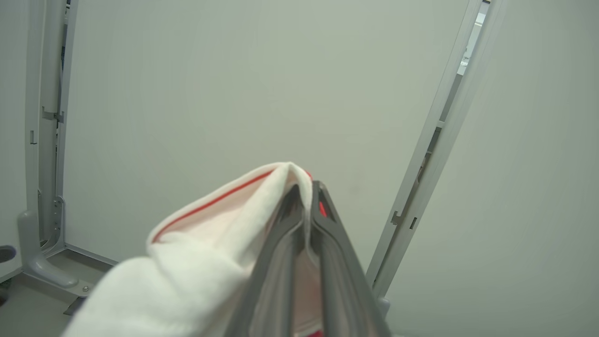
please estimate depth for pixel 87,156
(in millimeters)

677 mm

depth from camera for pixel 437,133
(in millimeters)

577 mm

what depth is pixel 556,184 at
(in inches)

22.2 in

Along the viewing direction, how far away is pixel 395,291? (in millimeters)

677 mm

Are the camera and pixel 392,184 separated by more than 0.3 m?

Yes

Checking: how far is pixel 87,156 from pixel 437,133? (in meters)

1.006 m

